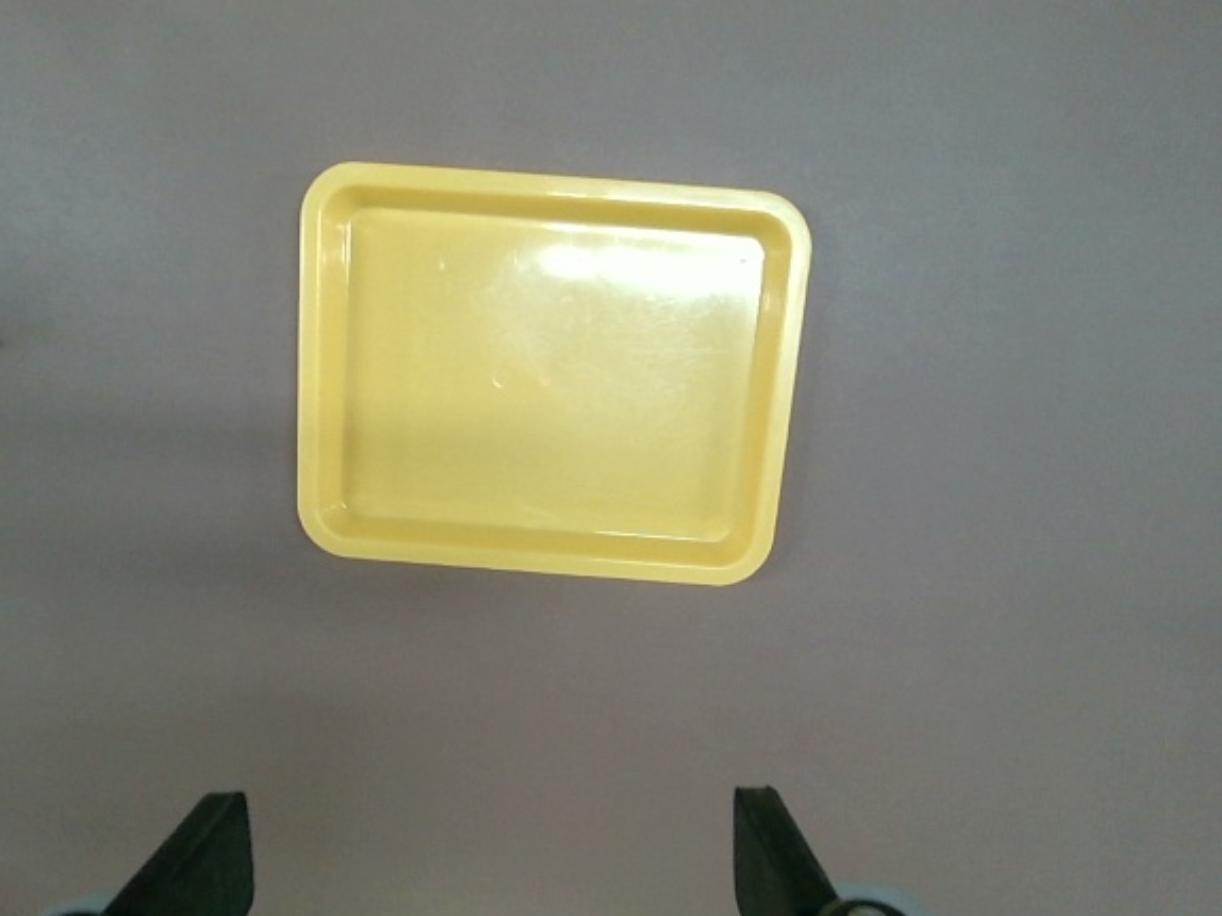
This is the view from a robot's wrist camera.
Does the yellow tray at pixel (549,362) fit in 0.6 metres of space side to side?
yes
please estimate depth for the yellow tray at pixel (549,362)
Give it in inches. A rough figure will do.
23
